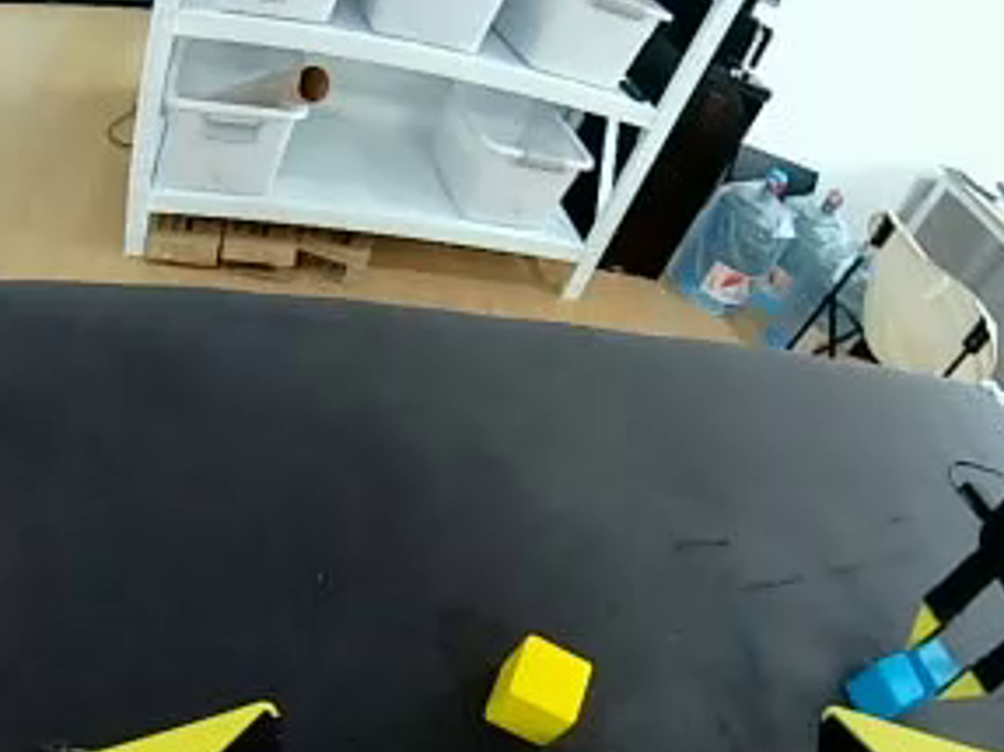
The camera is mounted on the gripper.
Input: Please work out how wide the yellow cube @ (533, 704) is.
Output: 0.035 m
